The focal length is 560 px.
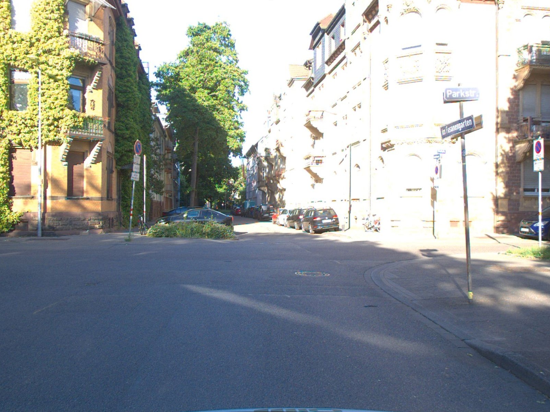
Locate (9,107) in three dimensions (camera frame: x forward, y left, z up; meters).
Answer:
(24.41, 11.76, 4.15)

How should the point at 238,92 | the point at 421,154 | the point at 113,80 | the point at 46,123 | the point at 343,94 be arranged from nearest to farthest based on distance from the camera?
the point at 46,123 < the point at 421,154 < the point at 113,80 < the point at 343,94 < the point at 238,92

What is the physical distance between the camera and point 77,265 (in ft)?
43.3

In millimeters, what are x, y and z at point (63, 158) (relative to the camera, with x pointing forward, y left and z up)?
(25047, 9617, 2080)

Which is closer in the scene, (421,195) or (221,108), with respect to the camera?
(421,195)

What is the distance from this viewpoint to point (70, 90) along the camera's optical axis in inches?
994

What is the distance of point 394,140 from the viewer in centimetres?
2882

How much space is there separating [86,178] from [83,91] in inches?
154

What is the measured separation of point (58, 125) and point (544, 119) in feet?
79.2

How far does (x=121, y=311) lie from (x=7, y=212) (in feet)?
62.8

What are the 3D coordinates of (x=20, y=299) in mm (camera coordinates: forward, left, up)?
(8781, 4046, -1422)

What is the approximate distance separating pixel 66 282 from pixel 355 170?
2756 cm

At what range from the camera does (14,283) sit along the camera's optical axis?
417 inches

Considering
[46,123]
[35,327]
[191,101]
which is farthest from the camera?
[191,101]

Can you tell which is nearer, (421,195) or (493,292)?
(493,292)

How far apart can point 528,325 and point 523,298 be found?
1.92 meters

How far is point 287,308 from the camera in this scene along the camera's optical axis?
26.5ft

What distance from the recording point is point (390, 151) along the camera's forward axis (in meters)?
29.7

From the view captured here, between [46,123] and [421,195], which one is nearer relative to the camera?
[46,123]

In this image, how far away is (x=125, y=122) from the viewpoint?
31186mm

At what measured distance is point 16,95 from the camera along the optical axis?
26.2 metres

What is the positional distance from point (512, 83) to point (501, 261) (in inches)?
688

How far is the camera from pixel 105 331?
6547 mm
